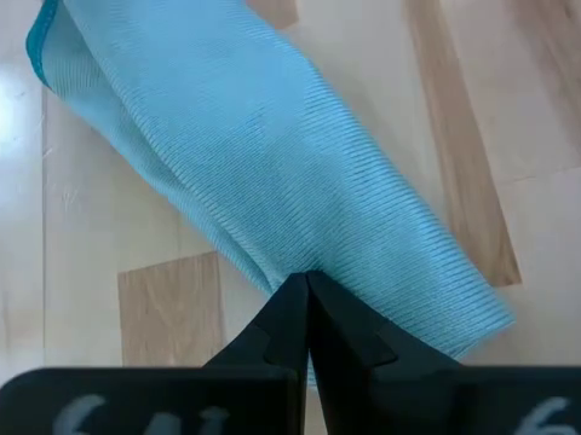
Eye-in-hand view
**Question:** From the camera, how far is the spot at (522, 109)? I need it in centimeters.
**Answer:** 10.7 centimeters

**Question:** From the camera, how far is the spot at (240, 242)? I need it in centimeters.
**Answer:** 12.4 centimeters

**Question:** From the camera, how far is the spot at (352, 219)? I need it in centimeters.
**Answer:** 11.3 centimeters

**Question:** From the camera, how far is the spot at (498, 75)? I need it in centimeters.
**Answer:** 11.0 centimeters

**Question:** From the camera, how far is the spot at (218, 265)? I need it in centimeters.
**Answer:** 13.2 centimeters

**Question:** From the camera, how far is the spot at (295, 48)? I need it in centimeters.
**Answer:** 13.0 centimeters

